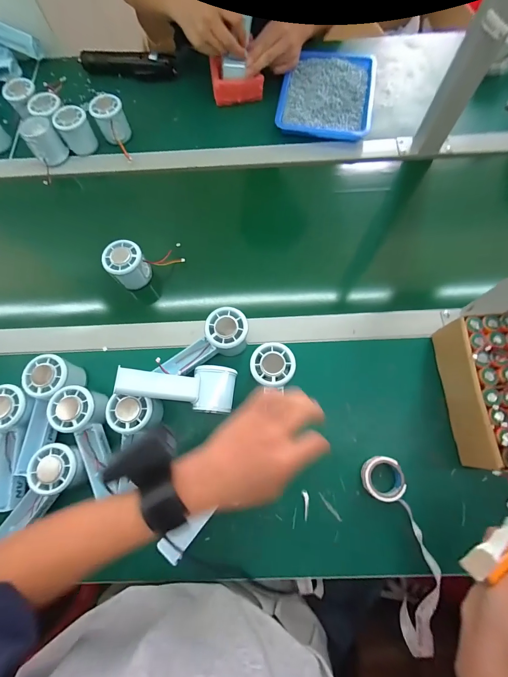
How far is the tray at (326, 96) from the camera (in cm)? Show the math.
Endpoints: (279, 95), (374, 95)
Physical span ≈ 18.5 cm
Span in the image = 374 - 279 = 95 px
Focal length ≈ 310 px
Depth = focal length × physical span / span in the image = 310 × 18.5 / 95 = 60.4 cm
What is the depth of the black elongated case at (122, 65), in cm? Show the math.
Endpoints: (81, 64), (177, 67)
Physical span ≈ 19.9 cm
Span in the image = √((177 - 81)² + (67 - 64)²) = 96 px
Depth = focal length × physical span / span in the image = 310 × 19.9 / 96 = 64.3 cm
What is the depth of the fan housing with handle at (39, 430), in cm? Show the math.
Endpoints: (77, 366), (14, 475)
Physical span ≈ 16.8 cm
Span in the image = √((77 - 14)² + (475 - 366)²) = 126 px
Depth = focal length × physical span / span in the image = 310 × 16.8 / 126 = 41.3 cm
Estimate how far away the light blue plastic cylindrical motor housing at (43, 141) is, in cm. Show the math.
Endpoints: (28, 117), (59, 165)
Physical span ≈ 10.4 cm
Span in the image = √((59 - 28)² + (165 - 117)²) = 57 px
Depth = focal length × physical span / span in the image = 310 × 10.4 / 57 = 56.6 cm
